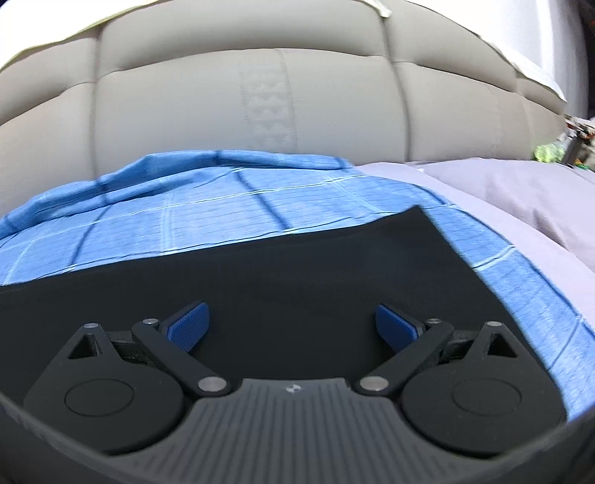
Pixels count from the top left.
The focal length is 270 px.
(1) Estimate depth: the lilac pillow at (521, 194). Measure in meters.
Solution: Close to 0.378 m.
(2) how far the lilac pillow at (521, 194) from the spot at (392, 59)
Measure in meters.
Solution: My estimate is 0.429 m.
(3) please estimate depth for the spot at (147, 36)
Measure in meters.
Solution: About 0.368 m.
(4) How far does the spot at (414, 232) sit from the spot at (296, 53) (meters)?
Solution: About 0.430 m apart.
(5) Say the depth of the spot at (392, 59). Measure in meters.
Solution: It's about 0.545 m away.
